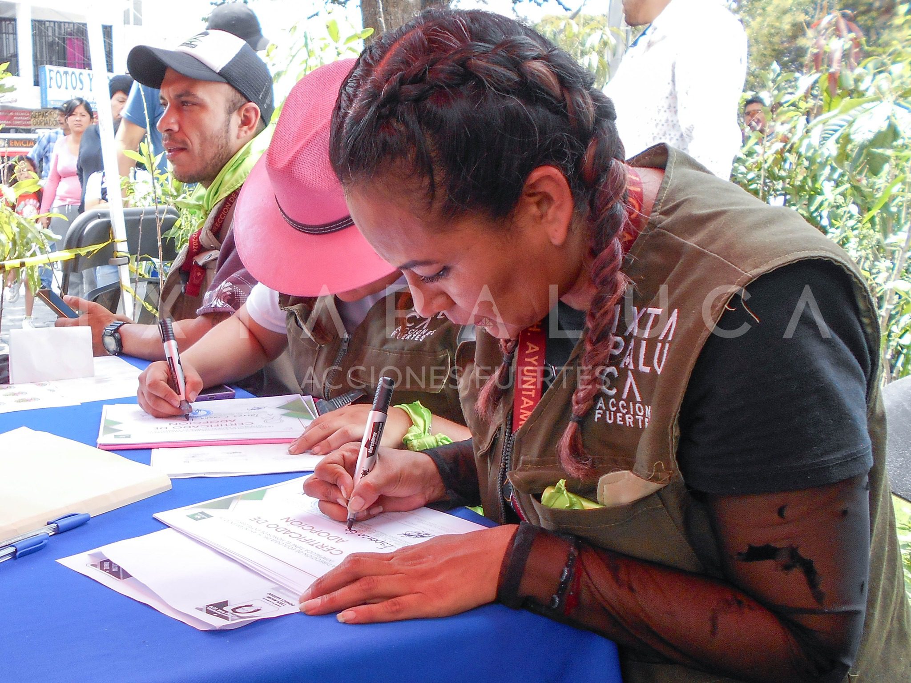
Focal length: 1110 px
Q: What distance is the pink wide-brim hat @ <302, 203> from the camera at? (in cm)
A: Its depth is about 131.1 cm.
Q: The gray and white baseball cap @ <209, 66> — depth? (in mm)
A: It's about 1882 mm away.
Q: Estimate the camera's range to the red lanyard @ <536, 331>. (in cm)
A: About 97.6 cm.
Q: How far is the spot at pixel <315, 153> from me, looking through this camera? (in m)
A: Approximately 1.296 m.
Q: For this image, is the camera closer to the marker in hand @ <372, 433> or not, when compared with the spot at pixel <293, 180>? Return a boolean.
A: True
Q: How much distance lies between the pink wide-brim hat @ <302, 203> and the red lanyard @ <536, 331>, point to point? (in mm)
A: Approximately 447 mm.
